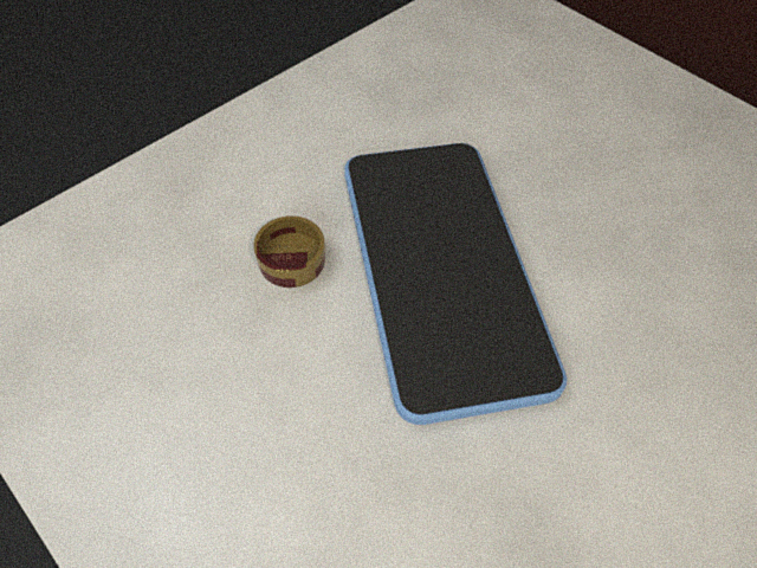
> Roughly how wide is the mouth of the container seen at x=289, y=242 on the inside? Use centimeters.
3.0 centimeters
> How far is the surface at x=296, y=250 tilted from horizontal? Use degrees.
0°
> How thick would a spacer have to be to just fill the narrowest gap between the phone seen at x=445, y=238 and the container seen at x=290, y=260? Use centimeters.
1.8 centimeters
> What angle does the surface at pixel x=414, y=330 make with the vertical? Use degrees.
90°
